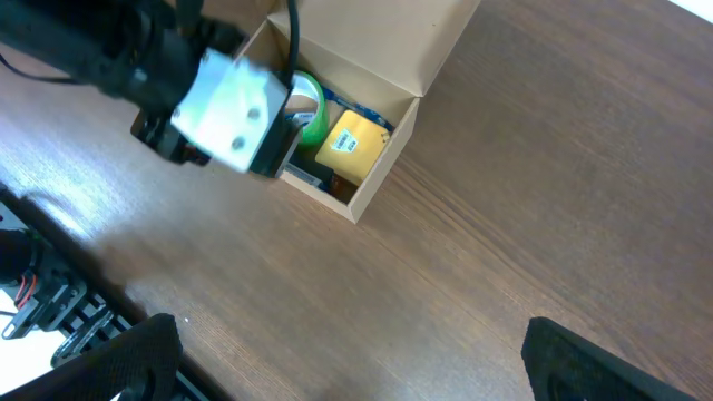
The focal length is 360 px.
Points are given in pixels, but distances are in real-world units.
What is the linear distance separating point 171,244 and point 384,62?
336 mm

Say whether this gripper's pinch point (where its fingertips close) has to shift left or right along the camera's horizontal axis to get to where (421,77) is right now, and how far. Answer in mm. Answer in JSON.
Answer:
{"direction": "right", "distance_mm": 69}

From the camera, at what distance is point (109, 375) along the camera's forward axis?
0.225 feet

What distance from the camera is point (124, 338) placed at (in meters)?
0.07

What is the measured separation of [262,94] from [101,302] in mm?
369

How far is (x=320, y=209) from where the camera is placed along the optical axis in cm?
44.8

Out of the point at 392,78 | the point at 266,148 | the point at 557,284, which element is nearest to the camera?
the point at 266,148

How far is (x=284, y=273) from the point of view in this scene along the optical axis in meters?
0.43

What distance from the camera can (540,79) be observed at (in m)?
0.47

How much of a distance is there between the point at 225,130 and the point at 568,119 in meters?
0.42

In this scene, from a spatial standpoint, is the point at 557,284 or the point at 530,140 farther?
the point at 530,140

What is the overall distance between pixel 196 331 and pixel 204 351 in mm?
25

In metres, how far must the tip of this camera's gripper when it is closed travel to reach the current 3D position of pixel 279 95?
0.17

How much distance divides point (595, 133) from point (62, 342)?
2.210ft

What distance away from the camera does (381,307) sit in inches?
16.52

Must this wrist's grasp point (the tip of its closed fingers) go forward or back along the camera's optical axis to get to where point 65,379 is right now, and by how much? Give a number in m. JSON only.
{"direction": "back", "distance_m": 0.034}

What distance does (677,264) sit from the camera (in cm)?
40.9

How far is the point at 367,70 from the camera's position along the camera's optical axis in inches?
14.74

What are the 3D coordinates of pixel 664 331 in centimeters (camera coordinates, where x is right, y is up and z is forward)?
(34.3, -14.5, 39.5)

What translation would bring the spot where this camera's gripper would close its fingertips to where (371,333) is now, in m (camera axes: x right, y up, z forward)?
(0.021, -0.119, 0.319)

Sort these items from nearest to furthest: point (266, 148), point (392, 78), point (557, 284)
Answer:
point (266, 148) < point (392, 78) < point (557, 284)

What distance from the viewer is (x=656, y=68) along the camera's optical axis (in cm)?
45.9

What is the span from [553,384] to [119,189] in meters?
0.53

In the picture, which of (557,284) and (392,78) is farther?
(557,284)

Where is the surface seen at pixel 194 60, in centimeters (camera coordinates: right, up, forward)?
(-10.1, 8.9, 22.9)

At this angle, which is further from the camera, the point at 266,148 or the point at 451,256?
the point at 451,256

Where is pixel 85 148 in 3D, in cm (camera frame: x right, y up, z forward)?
(-36.4, 6.9, 48.6)
